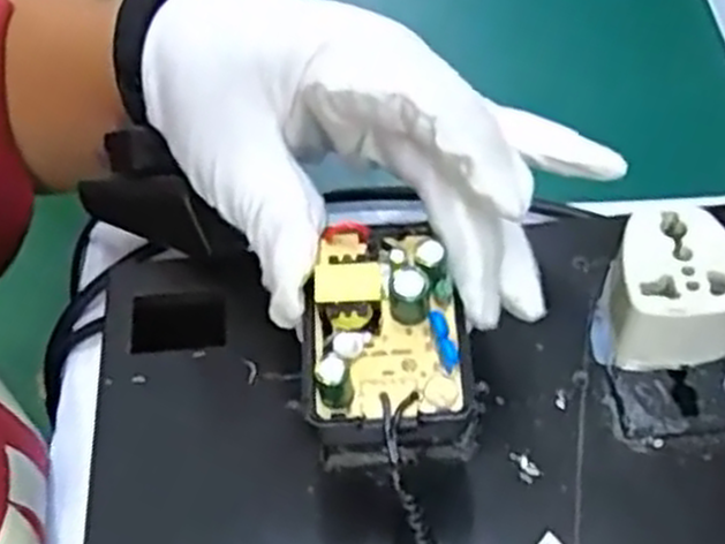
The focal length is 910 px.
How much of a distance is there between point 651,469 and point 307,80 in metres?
0.146

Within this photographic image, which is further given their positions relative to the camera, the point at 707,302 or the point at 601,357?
the point at 601,357

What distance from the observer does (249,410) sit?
0.926 ft

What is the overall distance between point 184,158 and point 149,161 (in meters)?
0.033

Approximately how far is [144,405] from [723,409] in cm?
17.4

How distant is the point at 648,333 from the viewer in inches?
10.56

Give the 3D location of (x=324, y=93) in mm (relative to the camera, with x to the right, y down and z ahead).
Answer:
(-10, -45, 230)

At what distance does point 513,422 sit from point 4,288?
9.90 inches

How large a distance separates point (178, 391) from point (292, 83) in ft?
0.349

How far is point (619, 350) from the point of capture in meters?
0.272

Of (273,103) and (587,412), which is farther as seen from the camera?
(587,412)

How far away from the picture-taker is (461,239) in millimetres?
227

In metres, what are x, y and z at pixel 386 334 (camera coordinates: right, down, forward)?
(0.006, 0.016, 0.225)

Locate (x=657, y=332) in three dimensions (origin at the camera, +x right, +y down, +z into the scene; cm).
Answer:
(8.7, 1.8, 26.8)

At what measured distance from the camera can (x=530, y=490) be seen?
25.8 cm

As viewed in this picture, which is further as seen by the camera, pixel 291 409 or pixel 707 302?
pixel 291 409

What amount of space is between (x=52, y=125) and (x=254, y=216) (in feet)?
0.623

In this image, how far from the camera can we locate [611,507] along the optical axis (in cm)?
25.4

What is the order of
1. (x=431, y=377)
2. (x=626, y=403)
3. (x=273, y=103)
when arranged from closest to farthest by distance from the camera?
(x=431, y=377) < (x=273, y=103) < (x=626, y=403)

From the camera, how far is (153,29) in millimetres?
279

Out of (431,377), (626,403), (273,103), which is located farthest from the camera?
(626,403)

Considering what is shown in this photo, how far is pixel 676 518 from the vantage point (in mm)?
253

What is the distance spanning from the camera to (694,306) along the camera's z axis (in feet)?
0.820
